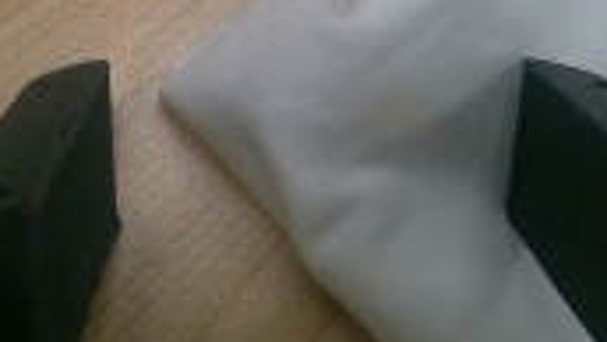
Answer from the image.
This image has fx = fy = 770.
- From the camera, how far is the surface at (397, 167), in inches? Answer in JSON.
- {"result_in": 4}
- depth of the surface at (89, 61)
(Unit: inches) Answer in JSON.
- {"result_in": 4}
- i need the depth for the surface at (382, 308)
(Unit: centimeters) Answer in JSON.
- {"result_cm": 9}
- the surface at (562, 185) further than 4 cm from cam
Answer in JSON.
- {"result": true}
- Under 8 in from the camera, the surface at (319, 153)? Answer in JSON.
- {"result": true}
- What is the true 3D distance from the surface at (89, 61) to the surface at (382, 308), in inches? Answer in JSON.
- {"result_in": 2}
